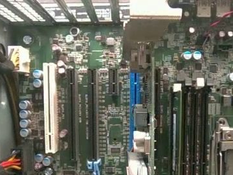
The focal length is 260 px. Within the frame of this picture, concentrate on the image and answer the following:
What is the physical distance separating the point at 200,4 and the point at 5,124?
0.699 feet

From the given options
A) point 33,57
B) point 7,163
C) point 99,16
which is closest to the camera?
point 7,163

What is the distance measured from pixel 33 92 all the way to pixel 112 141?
0.09 meters

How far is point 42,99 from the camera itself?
10.07 inches

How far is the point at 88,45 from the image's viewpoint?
0.845 feet

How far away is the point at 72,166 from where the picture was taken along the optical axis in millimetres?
252

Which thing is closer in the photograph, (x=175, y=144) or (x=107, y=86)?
(x=175, y=144)

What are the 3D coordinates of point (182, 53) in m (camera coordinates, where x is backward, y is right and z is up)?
(-0.250, 0.064, 0.033)

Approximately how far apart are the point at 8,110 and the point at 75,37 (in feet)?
0.32

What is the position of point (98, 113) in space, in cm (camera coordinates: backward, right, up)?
(-25.3, -1.8, -2.6)

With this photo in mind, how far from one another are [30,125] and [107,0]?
140 millimetres

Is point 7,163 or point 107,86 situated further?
point 107,86

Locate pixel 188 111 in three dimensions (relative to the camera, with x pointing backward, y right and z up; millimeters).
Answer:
(-248, 71, -24)

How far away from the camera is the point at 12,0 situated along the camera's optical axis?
0.20 metres

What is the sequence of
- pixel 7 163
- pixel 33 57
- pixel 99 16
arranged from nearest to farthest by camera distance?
pixel 7 163 < pixel 99 16 < pixel 33 57

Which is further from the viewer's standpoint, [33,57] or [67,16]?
[33,57]

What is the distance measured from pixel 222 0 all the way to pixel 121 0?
10.1 cm

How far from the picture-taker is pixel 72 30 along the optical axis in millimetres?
260

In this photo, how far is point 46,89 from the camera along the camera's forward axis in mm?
246

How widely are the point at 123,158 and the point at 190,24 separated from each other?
0.480 feet

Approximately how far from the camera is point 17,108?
254 mm

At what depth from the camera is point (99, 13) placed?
9.04 inches

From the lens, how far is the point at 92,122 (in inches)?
9.94
